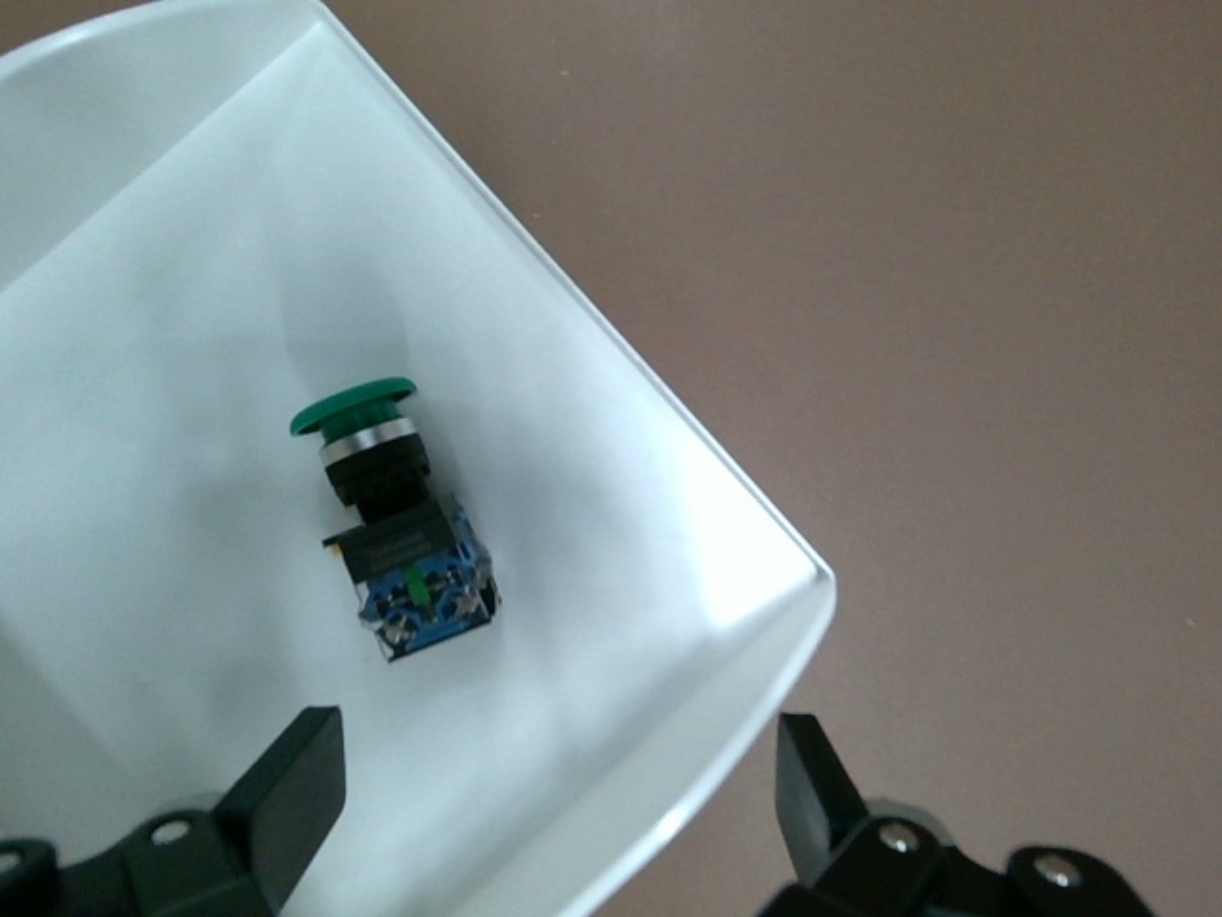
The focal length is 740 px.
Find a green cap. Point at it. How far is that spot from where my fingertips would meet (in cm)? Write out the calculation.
Where the fingertips would meet: at (567, 730), depth ≈ 16.4 cm
Green cap: at (346, 411), depth ≈ 21.5 cm
Ahead = object depth - fingertip depth = 21.5 - 16.4 = 5.1 cm
Right of the fingertips ≈ -6.8 cm
Down from the fingertips ≈ -7.4 cm
Distance = √(ahead² + right² + down²) = √(5.1² + (-6.8)² + (-7.4)²) = 11.3 cm
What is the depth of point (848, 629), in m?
0.321
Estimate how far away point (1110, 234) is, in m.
0.323
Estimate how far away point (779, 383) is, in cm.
32.1
